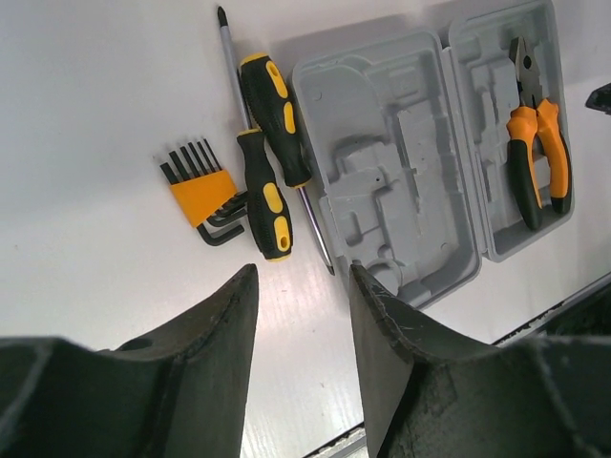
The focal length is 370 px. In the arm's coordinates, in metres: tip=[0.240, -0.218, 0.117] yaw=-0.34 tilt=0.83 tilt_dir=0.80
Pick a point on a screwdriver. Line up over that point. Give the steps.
Screwdriver: at (265, 204)
Going straight down, the gripper lands at: (238, 238)
Gap right in the image ≈ 0.013 m
Gap up in the image ≈ 0.024 m
Image right, in the arm's axes = (cos(yaw), sin(yaw)) = (cos(-0.34), sin(-0.34)) = (0.943, -0.333)
Image up, in the arm's axes = (-sin(yaw), cos(yaw)) = (0.333, 0.943)
Move = gap right × image right + gap up × image up = 0.013 × (0.943, -0.333) + 0.024 × (0.333, 0.943) = (0.020, 0.018) m
Target = tip + move = (0.240, -0.218) + (0.020, 0.018) = (0.260, -0.200) m
Distance to move = √(0.020² + 0.018²) = 0.027 m
Already lined up (within 0.02 m)? 0.027 ≥ 0.02, so no
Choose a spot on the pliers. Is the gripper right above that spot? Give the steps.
Pliers: at (533, 119)
Going straight down, the gripper lands at: (238, 238)
Gap right in the image ≈ 0.246 m
Gap up in the image ≈ 0.086 m
Image right, in the arm's axes = (cos(yaw), sin(yaw)) = (cos(-0.34), sin(-0.34)) = (0.943, -0.333)
Image up, in the arm's axes = (-sin(yaw), cos(yaw)) = (0.333, 0.943)
Move = gap right × image right + gap up × image up = 0.246 × (0.943, -0.333) + 0.086 × (0.333, 0.943) = (0.261, -0.001) m
Target = tip + move = (0.240, -0.218) + (0.261, -0.001) = (0.501, -0.219) m
Distance to move = √(0.261² + (-0.001)²) = 0.261 m
Lined up (within 0.02 m)? 0.261 ≥ 0.02, so no
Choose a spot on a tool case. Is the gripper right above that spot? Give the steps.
Tool case: at (404, 114)
Going straight down, the gripper lands at: (238, 238)
Gap right in the image ≈ 0.121 m
Gap up in the image ≈ 0.084 m
Image right, in the arm's axes = (cos(yaw), sin(yaw)) = (cos(-0.34), sin(-0.34)) = (0.943, -0.333)
Image up, in the arm's axes = (-sin(yaw), cos(yaw)) = (0.333, 0.943)
Move = gap right × image right + gap up × image up = 0.121 × (0.943, -0.333) + 0.084 × (0.333, 0.943) = (0.142, 0.039) m
Target = tip + move = (0.240, -0.218) + (0.142, 0.039) = (0.382, -0.179) m
Distance to move = √(0.142² + 0.039²) = 0.147 m
Lined up (within 0.02 m)? 0.147 ≥ 0.02, so no
